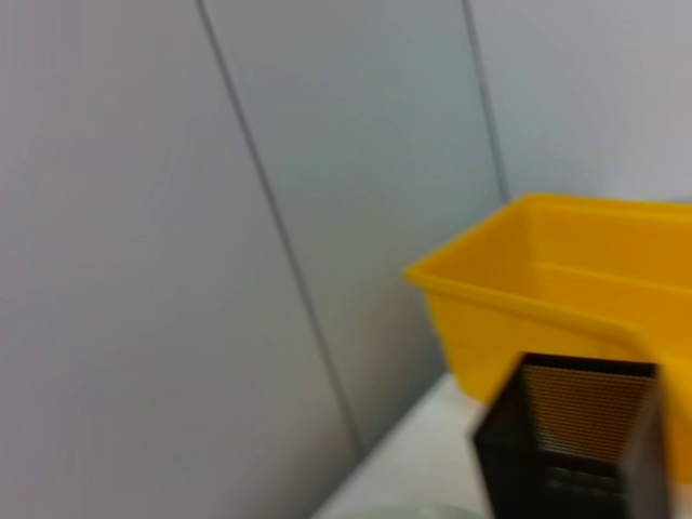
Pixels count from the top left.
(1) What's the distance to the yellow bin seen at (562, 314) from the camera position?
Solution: Roughly 37.0 cm.
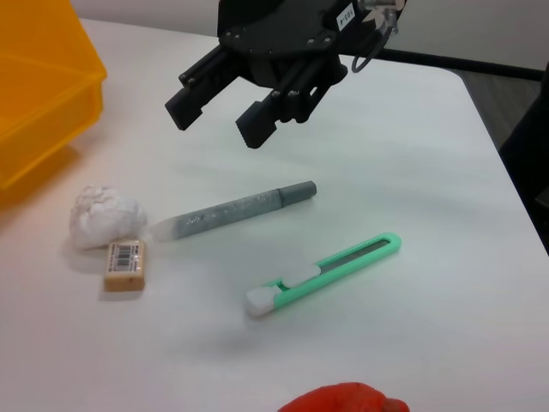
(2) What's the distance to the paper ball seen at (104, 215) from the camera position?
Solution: Roughly 32.1 cm.
